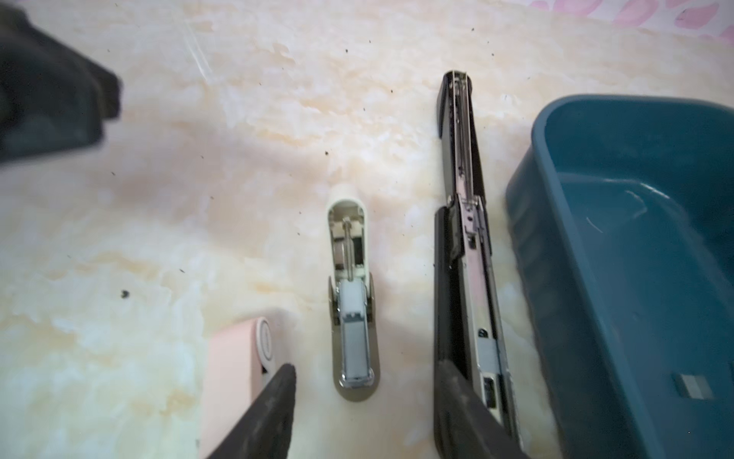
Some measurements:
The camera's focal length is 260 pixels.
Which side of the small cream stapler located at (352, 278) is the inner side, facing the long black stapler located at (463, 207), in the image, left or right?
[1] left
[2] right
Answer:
2
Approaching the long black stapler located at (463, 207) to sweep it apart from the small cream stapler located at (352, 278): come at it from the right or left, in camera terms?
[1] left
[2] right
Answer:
1
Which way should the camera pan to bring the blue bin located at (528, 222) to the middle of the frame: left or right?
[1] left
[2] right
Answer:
2
